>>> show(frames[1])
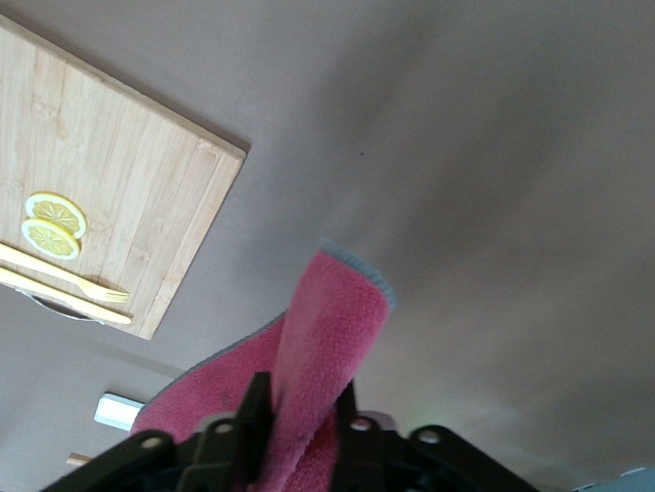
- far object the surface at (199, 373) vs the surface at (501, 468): surface at (199, 373)
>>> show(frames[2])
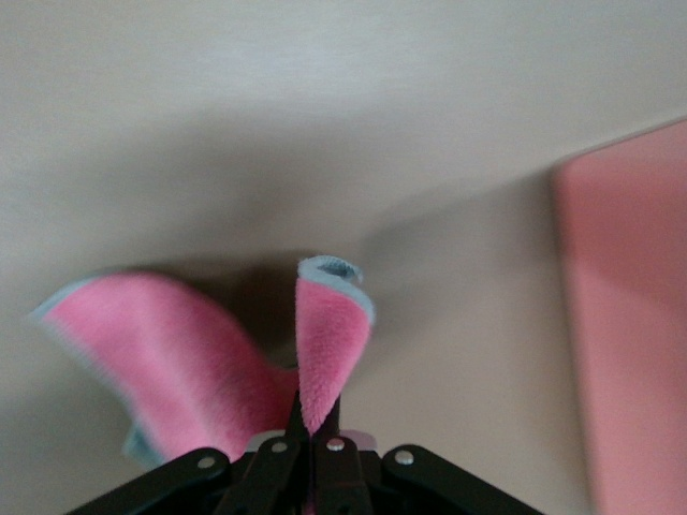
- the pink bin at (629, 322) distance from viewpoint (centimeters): 25.3
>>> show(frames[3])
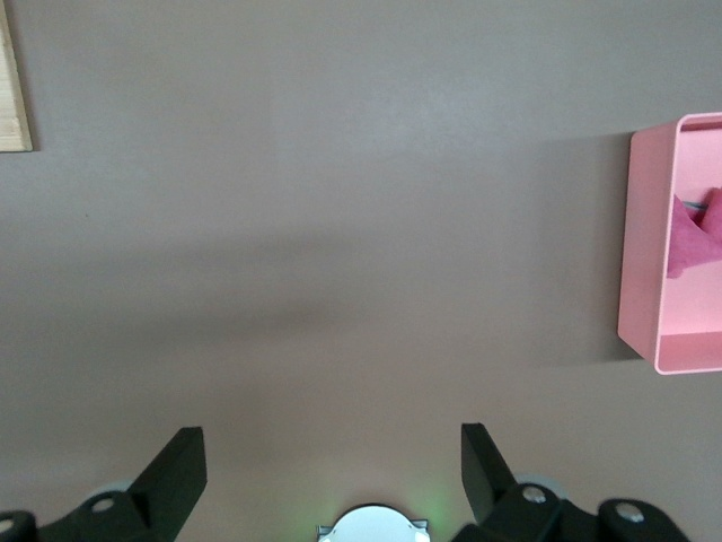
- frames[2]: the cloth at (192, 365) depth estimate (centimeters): 17.5
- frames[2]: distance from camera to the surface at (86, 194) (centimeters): 20.2
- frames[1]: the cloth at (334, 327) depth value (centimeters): 14.4
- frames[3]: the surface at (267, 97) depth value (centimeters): 56.9
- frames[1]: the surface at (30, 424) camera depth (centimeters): 78.7
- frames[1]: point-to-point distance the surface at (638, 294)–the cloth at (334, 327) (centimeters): 44.2
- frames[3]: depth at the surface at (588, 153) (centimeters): 58.9
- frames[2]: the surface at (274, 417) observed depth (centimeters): 16.1
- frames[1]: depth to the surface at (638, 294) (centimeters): 43.0
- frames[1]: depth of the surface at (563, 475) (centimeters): 73.8
